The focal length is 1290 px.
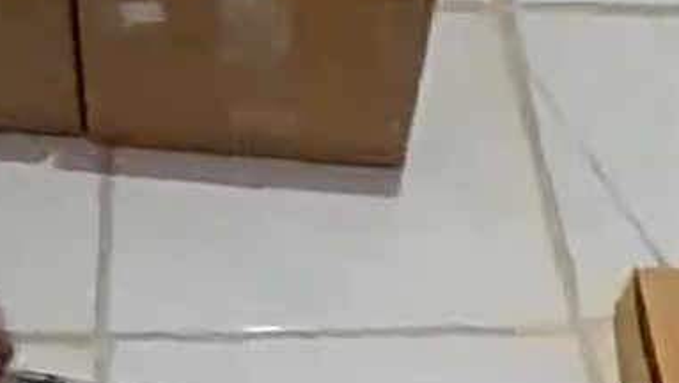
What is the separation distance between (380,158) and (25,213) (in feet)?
0.812

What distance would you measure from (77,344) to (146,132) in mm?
172

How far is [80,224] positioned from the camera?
2.862 ft

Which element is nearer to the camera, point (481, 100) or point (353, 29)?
point (353, 29)

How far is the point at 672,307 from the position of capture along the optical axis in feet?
2.628

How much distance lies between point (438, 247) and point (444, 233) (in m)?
0.012

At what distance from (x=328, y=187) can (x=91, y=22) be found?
204 millimetres

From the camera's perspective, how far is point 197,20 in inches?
32.72

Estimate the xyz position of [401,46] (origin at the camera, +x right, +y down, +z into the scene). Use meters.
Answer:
(0.041, -0.094, 0.841)

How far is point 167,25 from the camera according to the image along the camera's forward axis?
0.835 meters

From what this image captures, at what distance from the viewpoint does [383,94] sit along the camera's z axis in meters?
0.874

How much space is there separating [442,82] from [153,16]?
0.238m

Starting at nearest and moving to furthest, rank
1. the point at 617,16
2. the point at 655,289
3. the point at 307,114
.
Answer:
the point at 655,289, the point at 307,114, the point at 617,16

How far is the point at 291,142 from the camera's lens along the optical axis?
91.7cm

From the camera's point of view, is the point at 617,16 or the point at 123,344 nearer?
the point at 123,344

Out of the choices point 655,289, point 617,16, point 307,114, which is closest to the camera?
point 655,289

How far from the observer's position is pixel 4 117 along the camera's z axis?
903 mm

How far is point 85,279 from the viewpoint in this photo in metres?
0.860

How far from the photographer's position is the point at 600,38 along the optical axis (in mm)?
1077

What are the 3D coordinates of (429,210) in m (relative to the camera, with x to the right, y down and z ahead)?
(0.063, 0.013, 0.909)

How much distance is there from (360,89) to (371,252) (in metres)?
0.111

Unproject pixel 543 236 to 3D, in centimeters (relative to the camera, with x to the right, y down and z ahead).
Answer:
(13.9, 3.1, 88.5)

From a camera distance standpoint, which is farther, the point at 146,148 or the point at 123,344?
the point at 146,148
